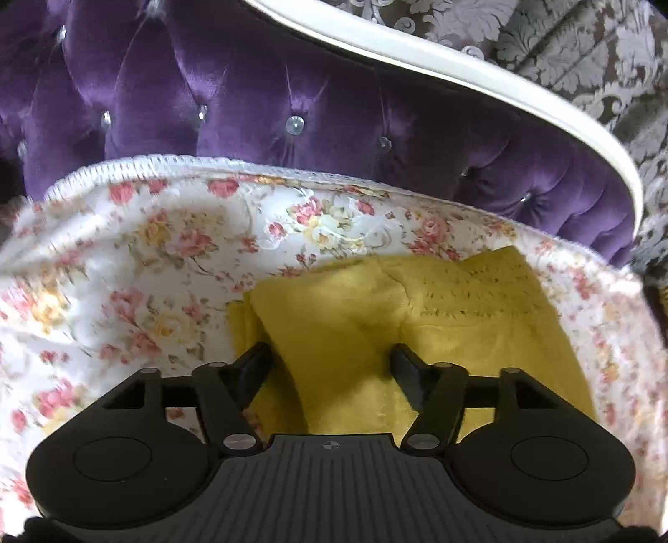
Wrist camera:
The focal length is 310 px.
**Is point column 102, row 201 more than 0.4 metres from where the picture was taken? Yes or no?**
No.

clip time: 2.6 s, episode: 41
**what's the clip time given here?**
2.6 s

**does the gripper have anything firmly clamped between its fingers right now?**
no, its two fingers are spread apart and nothing looks clamped between them.

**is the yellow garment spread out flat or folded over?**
folded over and a bit rumpled

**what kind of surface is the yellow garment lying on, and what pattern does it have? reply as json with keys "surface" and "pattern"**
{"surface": "bed", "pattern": "floral"}

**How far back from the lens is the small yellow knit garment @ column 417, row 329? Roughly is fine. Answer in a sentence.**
Looking through the camera, the small yellow knit garment @ column 417, row 329 is about 0.15 metres away.

